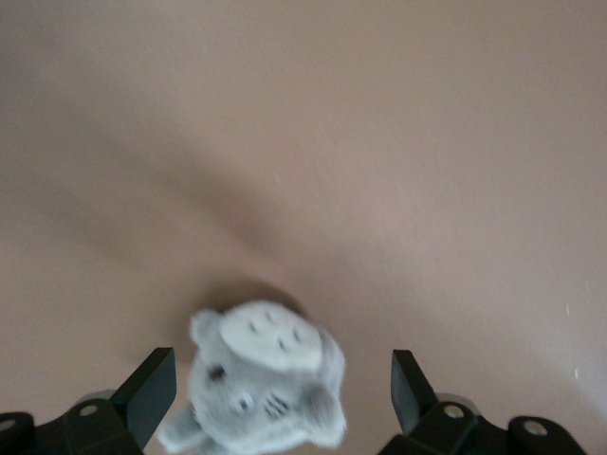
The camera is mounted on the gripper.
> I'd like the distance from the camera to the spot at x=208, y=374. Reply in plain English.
The camera's distance to the spot at x=208, y=374 comes out to 20.1 centimetres.
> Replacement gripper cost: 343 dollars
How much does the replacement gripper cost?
The replacement gripper costs 343 dollars.
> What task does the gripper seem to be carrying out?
It seems to be getting ready to pick up a grey plush toy.
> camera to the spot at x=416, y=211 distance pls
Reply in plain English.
In camera coordinates, the spot at x=416, y=211 has a depth of 25.3 centimetres.
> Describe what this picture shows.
A small grey and white plush toy lies on a plain beige surface between the two black jaws of an open gripper.
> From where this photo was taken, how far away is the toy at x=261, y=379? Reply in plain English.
The camera sees the toy at x=261, y=379 at a depth of 19.3 centimetres.
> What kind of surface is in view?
A plain, smooth beige surface
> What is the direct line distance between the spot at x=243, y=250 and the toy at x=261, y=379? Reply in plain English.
Taking depth into account, the spot at x=243, y=250 and the toy at x=261, y=379 are 8.3 centimetres apart.
